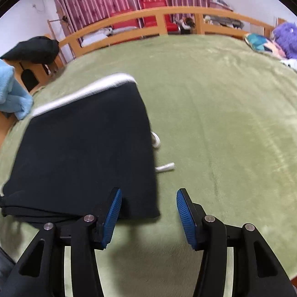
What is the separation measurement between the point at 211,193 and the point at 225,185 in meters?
0.023

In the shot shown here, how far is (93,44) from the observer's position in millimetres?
794

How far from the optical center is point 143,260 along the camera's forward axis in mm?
124

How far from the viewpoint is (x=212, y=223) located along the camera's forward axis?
67 mm

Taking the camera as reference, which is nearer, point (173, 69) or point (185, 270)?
point (185, 270)

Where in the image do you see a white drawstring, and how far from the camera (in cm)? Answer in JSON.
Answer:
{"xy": [165, 167], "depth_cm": 19.2}

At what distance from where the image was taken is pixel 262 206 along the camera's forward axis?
0.425ft

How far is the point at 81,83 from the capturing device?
49.3 centimetres

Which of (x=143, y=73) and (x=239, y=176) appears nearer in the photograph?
(x=239, y=176)

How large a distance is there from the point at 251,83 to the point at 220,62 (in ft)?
0.561

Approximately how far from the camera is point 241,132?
20.7cm

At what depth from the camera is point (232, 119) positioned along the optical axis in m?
0.230

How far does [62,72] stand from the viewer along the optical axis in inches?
30.53

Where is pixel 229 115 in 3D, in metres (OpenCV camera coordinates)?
(0.154, -0.064, 0.235)

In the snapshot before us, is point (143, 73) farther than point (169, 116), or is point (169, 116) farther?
point (143, 73)

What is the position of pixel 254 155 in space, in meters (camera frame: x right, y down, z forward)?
(0.167, 0.009, 0.176)

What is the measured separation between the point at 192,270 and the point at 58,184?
0.204 m

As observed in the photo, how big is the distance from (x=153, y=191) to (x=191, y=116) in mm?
164
